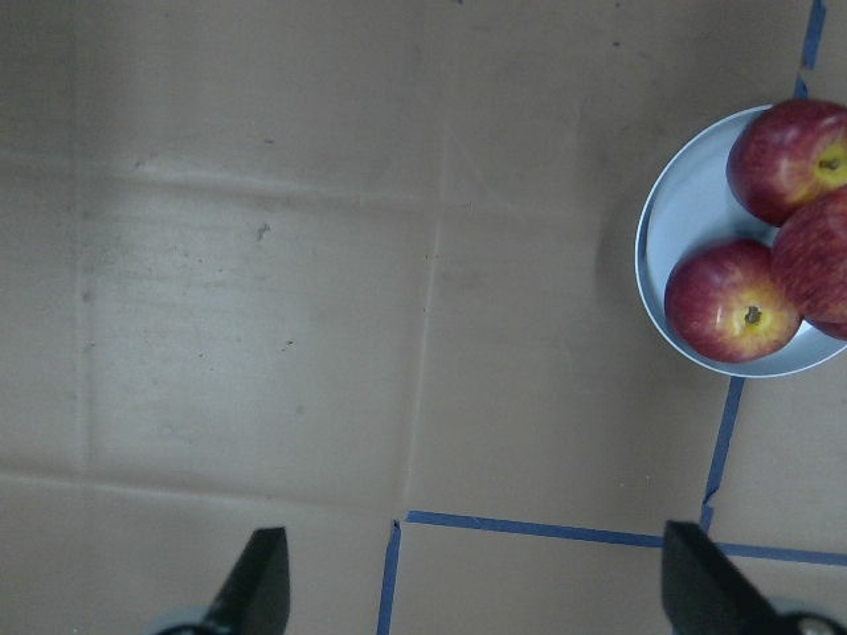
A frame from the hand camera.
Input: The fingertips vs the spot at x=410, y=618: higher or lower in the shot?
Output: higher
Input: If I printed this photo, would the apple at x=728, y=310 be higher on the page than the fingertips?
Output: yes
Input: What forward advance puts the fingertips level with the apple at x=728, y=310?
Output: 21.0 cm
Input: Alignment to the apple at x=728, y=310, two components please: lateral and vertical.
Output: 16.8 cm right; 4.3 cm up
